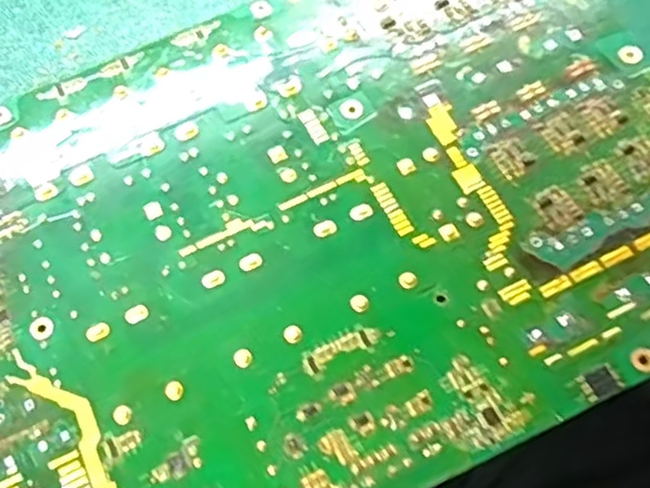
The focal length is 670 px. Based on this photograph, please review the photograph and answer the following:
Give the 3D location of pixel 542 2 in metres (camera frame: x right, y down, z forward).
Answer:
(0.083, -0.092, 0.272)

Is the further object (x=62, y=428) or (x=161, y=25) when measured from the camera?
(x=161, y=25)

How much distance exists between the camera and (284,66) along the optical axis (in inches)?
10.35

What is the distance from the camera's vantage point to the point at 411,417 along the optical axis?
202 millimetres

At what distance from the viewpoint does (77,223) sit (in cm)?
23.5

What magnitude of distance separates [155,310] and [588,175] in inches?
6.05

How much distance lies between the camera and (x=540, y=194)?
233mm

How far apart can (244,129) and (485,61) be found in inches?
3.68

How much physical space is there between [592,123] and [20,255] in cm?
20.6

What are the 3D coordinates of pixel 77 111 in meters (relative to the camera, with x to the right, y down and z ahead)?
(-0.096, -0.050, 0.257)

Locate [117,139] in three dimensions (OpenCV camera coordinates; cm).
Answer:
(-7.9, -3.9, 25.1)

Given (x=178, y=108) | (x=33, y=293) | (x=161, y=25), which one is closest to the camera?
(x=33, y=293)

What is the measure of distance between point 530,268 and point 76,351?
152 millimetres

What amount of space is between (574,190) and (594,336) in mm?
52

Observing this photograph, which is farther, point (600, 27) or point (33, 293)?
point (600, 27)

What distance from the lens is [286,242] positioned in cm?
23.0

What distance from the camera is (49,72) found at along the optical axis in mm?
311

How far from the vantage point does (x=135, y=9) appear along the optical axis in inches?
13.11

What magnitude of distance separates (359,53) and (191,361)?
0.135m

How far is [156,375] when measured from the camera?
21.0 centimetres

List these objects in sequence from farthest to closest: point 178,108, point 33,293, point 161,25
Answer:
1. point 161,25
2. point 178,108
3. point 33,293

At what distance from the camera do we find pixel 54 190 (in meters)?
0.242

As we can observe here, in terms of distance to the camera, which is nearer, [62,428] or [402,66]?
[62,428]
